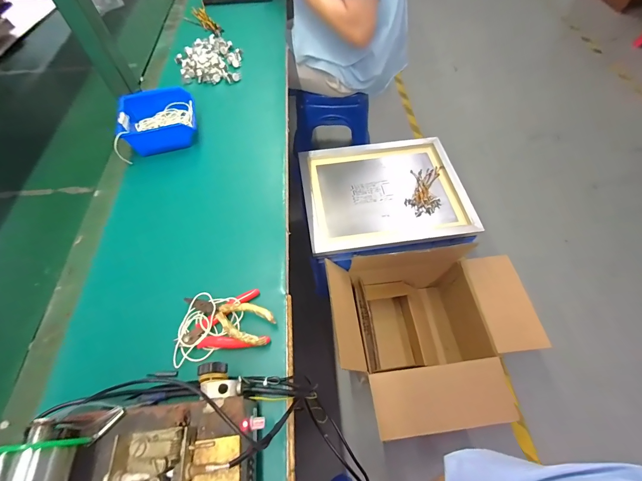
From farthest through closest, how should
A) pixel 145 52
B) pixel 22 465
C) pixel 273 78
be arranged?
1. pixel 145 52
2. pixel 273 78
3. pixel 22 465

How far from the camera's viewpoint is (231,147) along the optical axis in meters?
0.640

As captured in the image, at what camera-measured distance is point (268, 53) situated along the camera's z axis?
75.8cm

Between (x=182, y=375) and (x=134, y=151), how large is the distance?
0.440 m

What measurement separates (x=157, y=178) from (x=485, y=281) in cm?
96.6

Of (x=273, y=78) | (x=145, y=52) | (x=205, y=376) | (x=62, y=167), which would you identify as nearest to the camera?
(x=205, y=376)

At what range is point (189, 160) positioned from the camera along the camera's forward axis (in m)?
0.605

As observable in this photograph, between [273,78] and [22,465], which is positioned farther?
[273,78]

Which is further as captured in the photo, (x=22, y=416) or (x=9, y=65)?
(x=9, y=65)

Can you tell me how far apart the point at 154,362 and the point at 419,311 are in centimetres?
91.3

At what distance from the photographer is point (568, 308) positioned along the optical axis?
4.214 feet

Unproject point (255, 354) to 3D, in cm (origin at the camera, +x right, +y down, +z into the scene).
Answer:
(-8.6, 15.0, 39.5)

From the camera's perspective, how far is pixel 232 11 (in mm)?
872

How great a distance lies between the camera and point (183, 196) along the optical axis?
587 millimetres

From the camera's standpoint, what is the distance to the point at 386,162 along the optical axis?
1096 mm

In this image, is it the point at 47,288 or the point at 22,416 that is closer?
the point at 22,416

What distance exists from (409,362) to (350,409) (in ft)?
0.854

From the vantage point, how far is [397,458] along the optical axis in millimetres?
905

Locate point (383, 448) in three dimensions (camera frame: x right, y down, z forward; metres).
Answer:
(0.189, 0.627, 0.911)

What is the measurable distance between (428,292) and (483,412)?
0.426 meters

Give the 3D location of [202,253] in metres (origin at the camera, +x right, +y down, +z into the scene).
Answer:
(-0.234, 0.026, 0.599)

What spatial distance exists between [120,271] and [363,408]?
2.730 ft

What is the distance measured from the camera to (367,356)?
3.056 ft
